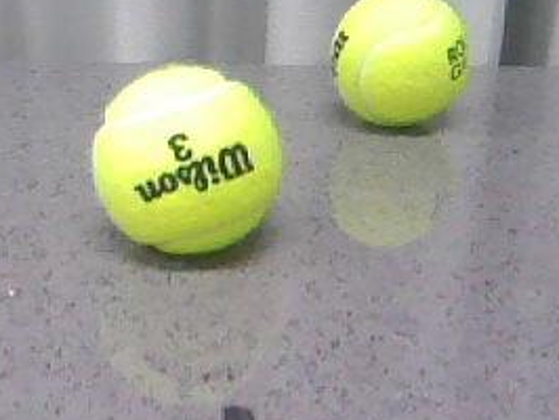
camera to pixel (335, 381) distance pls
Answer: 305mm
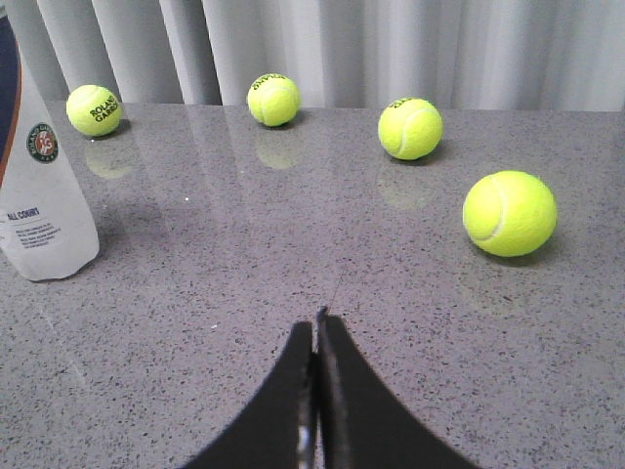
camera to pixel (94, 147) distance pls
Answer: 636mm
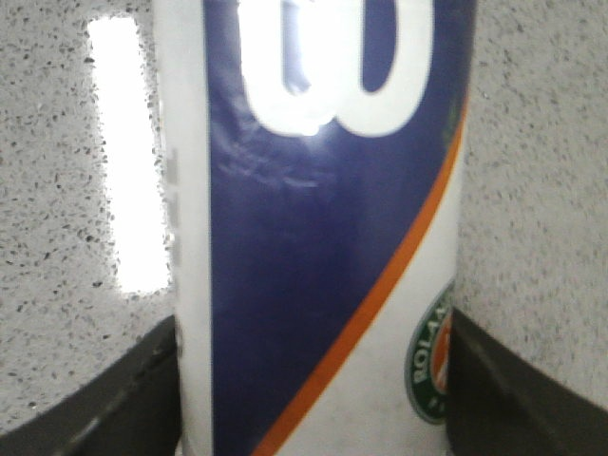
camera to pixel (274, 155) distance pls
Answer: 74mm
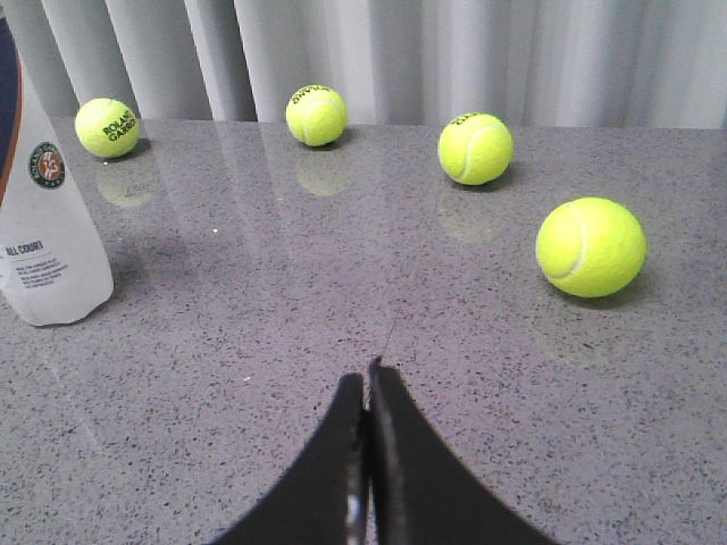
camera to pixel (259, 106) distance pls
Answer: 734mm
